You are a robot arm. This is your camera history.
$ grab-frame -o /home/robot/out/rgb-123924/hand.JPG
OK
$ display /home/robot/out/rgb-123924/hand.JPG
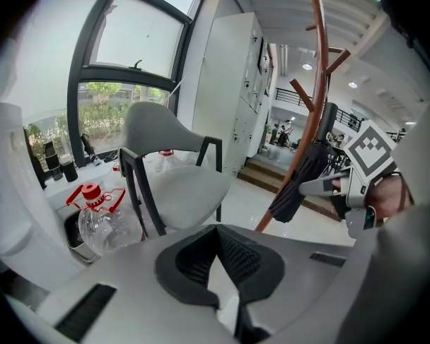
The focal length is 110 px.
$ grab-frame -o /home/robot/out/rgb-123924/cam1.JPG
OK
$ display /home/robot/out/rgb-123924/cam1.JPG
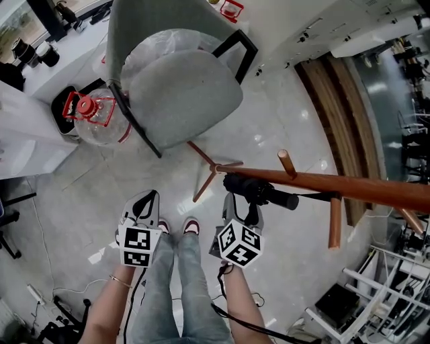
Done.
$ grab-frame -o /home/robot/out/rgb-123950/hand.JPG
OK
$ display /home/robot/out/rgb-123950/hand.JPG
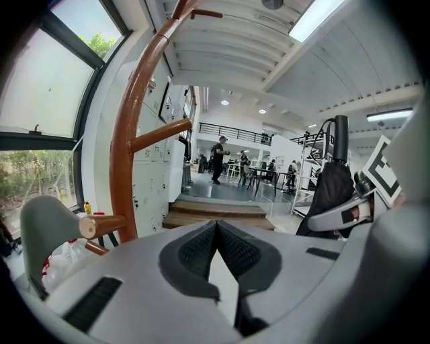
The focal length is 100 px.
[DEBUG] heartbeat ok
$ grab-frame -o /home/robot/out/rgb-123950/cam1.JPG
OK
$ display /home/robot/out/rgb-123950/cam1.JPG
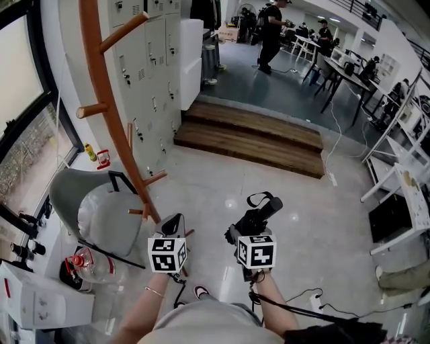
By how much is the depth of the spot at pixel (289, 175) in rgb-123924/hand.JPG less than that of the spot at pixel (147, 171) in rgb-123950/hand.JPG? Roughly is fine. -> 571 mm.
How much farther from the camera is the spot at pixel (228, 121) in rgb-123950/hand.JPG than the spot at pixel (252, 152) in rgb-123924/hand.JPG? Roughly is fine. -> 3863 mm.
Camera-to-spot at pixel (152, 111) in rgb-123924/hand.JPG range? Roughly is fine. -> Around 462 mm.
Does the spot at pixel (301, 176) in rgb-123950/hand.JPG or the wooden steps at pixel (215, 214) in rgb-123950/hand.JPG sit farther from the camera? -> The spot at pixel (301, 176) in rgb-123950/hand.JPG.
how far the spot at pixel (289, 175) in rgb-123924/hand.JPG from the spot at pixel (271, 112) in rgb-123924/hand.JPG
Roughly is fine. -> Around 7171 mm.
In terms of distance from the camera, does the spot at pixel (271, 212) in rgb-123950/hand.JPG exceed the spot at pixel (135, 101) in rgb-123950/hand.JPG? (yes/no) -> Yes.
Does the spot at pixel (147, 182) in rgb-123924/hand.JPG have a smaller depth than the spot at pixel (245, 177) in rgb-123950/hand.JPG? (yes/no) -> Yes.
